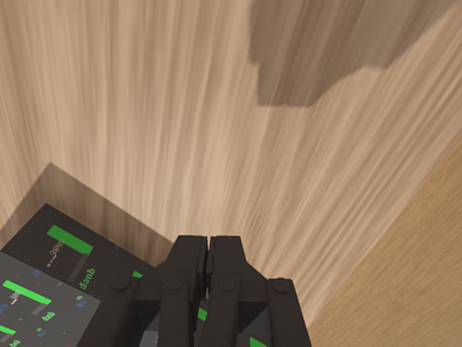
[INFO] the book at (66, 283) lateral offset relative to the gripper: Left by 8 cm
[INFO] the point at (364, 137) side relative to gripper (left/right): Right
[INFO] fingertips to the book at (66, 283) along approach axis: 2 cm
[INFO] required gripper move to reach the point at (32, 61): Left by 8 cm; up by 6 cm; forward by 5 cm
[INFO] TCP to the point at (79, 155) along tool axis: 5 cm
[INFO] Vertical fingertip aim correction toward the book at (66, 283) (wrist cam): Down
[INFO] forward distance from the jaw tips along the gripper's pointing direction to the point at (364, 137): 5 cm
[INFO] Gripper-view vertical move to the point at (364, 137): Up
